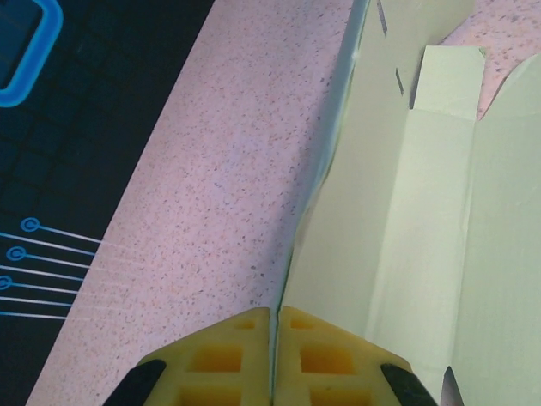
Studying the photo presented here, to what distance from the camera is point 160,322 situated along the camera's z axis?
31.8cm

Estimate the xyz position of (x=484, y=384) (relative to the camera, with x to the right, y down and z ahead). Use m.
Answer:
(0.094, 0.080, 0.146)

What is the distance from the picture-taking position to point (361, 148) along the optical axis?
0.167 m

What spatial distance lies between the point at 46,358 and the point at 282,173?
414 mm

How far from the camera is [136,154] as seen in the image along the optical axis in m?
0.450

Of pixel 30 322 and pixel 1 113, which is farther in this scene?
pixel 30 322

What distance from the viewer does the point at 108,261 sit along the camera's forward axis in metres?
0.417

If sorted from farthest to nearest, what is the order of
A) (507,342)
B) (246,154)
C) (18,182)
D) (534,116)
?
(18,182)
(246,154)
(534,116)
(507,342)

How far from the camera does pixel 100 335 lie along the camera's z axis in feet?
1.233

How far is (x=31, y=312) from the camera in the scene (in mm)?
410

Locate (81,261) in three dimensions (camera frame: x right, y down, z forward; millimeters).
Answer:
(-249, 77, 436)

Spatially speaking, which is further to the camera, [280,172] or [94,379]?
[94,379]

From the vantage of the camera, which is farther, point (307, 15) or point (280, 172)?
point (307, 15)

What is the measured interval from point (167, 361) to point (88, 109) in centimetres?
41.5

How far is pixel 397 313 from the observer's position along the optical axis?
6.67 inches

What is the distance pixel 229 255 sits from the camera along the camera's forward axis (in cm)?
29.0

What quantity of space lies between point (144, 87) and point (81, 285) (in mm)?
276

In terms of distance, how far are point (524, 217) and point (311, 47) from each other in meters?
0.231

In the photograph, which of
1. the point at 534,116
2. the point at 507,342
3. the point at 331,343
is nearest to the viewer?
the point at 331,343

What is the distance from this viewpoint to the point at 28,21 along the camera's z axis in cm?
34.1

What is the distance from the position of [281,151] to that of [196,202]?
110mm

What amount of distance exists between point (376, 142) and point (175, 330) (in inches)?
9.45

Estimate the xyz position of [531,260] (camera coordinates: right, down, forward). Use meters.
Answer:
(0.117, 0.026, 0.149)
